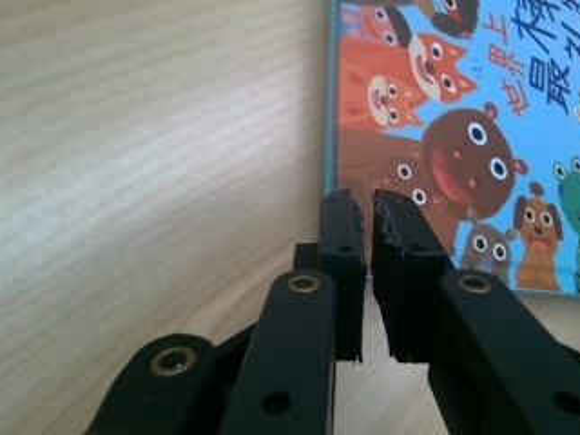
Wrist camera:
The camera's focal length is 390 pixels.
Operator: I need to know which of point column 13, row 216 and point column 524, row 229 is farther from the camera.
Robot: Point column 524, row 229
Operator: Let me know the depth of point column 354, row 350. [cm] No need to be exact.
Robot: About 8 cm
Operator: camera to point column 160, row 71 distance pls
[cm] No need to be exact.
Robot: About 13 cm
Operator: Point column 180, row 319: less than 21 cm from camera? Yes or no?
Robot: Yes
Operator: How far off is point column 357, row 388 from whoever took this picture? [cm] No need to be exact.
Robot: About 13 cm
